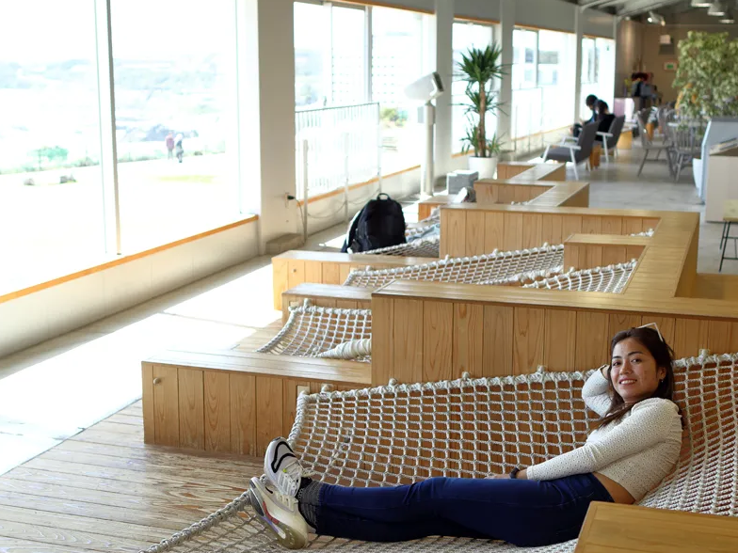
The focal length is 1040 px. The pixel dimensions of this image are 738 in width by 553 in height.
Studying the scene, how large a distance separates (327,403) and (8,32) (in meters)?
3.00

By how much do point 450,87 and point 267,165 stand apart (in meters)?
5.19

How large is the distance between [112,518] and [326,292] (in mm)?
1941

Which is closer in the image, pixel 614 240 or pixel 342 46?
pixel 614 240

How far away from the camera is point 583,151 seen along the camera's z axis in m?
13.1

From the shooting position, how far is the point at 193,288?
6991 millimetres

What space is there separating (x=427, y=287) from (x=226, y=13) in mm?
4724

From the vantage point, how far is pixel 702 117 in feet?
40.2

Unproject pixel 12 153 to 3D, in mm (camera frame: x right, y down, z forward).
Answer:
(-1860, -641, 5518)

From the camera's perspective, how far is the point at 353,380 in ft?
11.9

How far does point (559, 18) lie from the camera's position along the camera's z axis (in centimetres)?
1812

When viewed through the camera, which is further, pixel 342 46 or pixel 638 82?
pixel 638 82

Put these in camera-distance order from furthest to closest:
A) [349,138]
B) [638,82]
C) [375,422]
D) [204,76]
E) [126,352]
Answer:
[638,82]
[349,138]
[204,76]
[126,352]
[375,422]

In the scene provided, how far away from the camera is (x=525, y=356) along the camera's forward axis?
334 cm

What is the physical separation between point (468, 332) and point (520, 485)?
841 millimetres

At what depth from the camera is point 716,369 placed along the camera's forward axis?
303 cm

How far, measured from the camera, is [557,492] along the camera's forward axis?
103 inches

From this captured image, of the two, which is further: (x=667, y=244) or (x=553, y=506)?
(x=667, y=244)

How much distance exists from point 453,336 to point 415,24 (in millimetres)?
9104

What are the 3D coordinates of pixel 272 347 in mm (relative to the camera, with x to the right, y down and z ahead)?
(-407, 301, 4406)

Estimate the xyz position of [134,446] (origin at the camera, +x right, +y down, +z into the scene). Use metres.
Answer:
(-0.87, 0.63, 3.86)

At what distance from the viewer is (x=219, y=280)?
7210 millimetres

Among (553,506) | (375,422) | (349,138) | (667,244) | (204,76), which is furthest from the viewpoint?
(349,138)
